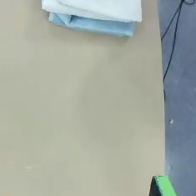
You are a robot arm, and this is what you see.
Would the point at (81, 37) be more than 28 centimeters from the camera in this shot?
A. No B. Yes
B

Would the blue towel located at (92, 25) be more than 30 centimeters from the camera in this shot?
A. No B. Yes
B

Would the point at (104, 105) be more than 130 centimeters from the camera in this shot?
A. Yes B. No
B

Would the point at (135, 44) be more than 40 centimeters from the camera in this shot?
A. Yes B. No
A

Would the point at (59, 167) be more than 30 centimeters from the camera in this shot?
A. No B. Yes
B

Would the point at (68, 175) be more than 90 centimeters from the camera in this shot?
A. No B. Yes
A

